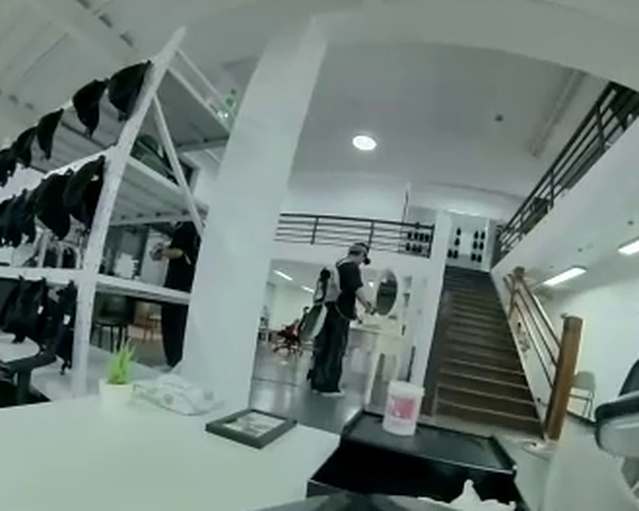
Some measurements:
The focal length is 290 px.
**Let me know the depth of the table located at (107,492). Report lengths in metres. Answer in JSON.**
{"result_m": 0.217}

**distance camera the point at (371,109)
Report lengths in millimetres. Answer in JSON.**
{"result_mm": 6192}

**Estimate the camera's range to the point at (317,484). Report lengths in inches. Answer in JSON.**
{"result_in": 8.9}

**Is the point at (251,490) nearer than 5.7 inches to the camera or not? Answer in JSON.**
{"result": false}

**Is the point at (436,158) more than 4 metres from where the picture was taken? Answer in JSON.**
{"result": true}

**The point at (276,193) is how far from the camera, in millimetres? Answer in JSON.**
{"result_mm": 1436}

